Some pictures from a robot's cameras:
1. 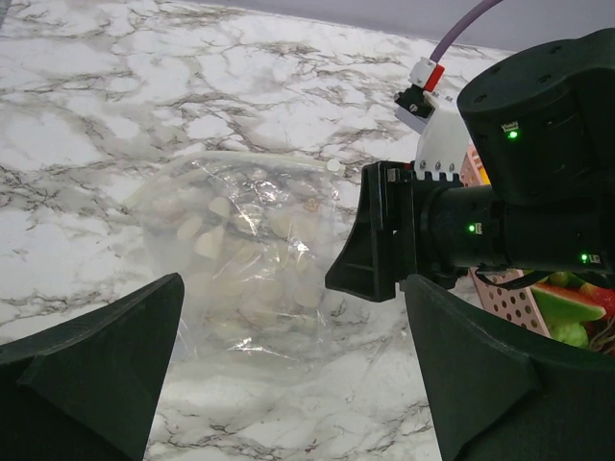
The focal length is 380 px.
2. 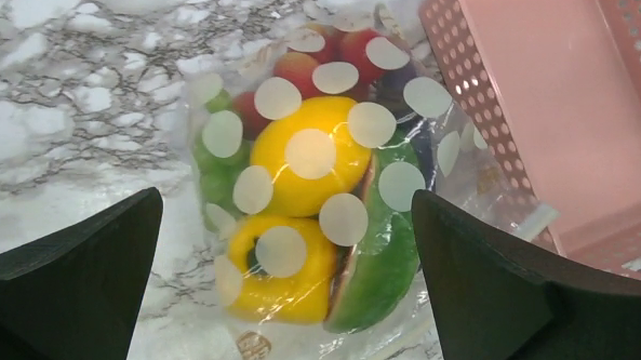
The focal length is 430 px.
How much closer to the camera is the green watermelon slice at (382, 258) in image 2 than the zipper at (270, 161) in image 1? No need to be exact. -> 24 cm
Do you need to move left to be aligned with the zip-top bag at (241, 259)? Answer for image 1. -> yes
